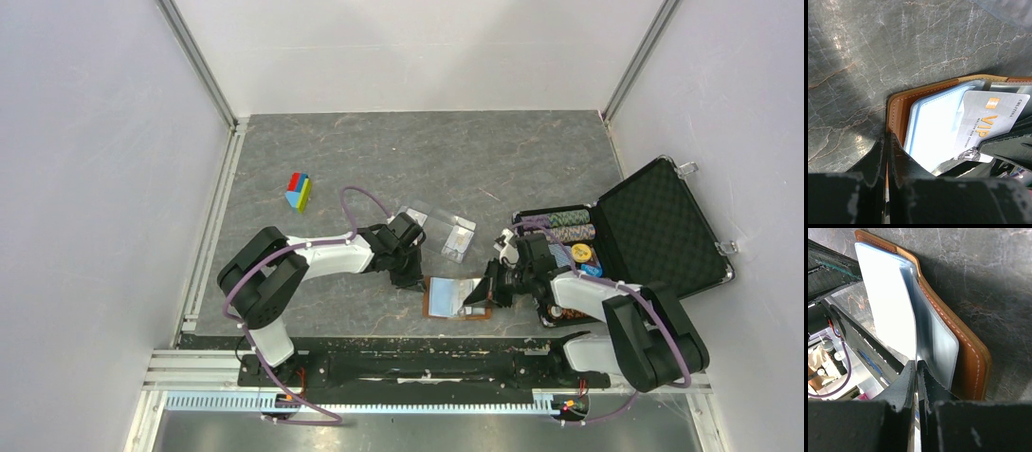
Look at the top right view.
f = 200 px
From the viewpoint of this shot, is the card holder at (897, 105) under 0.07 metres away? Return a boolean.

False

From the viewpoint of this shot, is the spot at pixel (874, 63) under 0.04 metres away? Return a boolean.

False

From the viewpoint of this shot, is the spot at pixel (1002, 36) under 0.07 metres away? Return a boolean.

False

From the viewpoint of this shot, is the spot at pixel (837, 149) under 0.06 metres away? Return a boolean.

False

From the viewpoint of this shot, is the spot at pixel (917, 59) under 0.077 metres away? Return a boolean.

False

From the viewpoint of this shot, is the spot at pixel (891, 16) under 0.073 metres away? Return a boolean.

False

